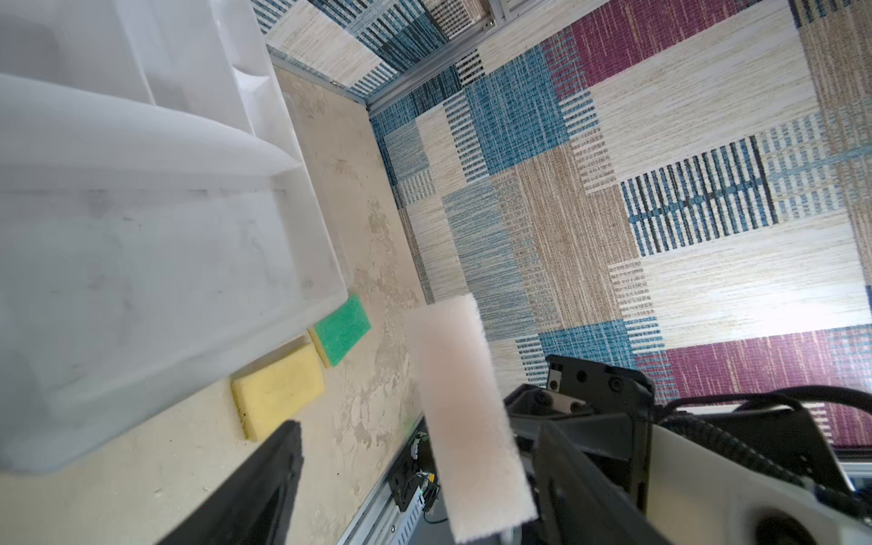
Query: How far are you from the yellow sponge at (277,390)? Measure from the fingertips. [inches] Round it.
Result: 14
Query: How much space is there between your fingertips and the green-topped sponge at (343,328) (inches)? Round it.
Result: 17
